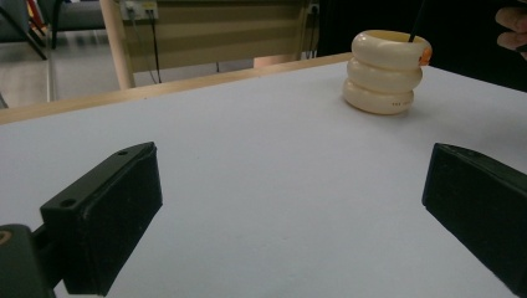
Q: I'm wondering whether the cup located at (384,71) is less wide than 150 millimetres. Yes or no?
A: yes
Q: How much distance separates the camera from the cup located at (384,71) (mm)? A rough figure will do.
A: 355 millimetres
